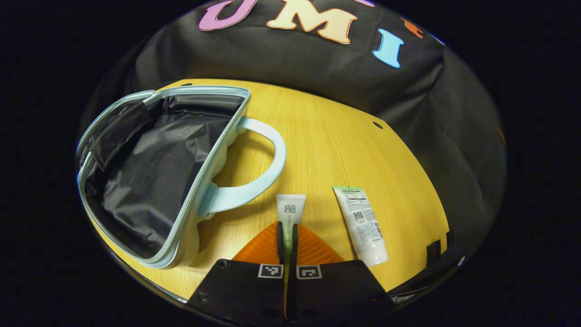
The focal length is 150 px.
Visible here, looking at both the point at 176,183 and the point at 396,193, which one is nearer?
the point at 176,183

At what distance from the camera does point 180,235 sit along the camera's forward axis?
0.208 feet

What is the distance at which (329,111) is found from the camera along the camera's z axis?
44.2 cm

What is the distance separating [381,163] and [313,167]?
0.19 metres

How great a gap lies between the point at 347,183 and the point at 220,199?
0.615 feet

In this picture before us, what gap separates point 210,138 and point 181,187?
9.8cm

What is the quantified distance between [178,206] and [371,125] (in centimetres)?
61.5

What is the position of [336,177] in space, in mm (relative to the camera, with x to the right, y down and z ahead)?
(73, 19, 224)

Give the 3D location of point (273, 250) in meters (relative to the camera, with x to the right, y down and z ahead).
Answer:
(-0.011, 0.066, 0.087)

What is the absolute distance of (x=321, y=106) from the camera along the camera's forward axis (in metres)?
0.45

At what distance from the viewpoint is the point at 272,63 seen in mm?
431

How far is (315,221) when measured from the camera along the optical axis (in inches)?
6.34

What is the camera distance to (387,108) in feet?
1.83

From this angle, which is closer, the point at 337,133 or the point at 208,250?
the point at 208,250

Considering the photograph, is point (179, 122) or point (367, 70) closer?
point (179, 122)

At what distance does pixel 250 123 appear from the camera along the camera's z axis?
0.604ft

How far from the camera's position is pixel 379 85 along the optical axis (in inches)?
18.70

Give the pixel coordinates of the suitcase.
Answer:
[150, 181]

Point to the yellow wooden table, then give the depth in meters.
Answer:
(327, 150), 0.273 meters
